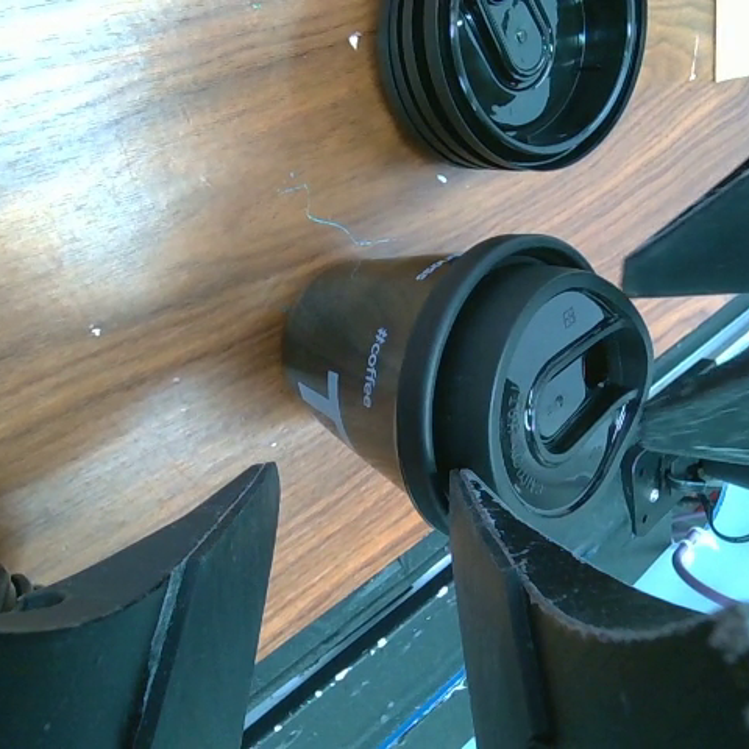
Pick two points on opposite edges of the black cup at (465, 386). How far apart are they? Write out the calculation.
Real size ≈ 10.5 cm
Opposite edges: (314, 412), (651, 355)
Size in pixels = √((651 − 314)² + (412 − 355)²) = 342 px
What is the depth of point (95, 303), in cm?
18.7
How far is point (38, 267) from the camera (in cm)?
17.5
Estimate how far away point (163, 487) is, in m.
0.214
